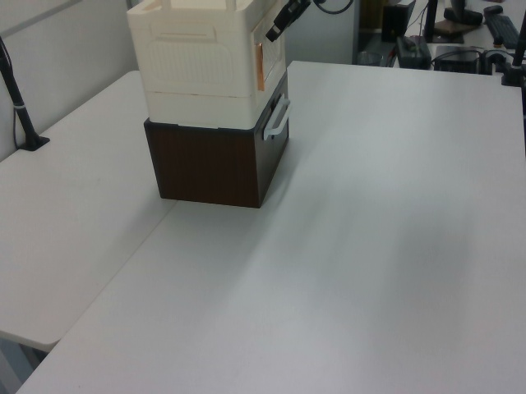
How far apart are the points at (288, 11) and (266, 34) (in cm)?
9.9
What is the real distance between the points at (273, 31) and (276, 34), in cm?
1.2
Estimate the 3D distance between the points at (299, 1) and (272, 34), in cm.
9.5
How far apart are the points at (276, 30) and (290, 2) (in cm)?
6.3
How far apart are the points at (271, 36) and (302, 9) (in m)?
0.087
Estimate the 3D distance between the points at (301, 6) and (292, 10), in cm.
2.3
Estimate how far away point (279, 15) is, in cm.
100.0
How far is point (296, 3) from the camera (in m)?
0.988
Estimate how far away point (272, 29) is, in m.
1.051
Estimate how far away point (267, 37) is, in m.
1.070
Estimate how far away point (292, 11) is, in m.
0.980
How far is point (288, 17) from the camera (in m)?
0.991
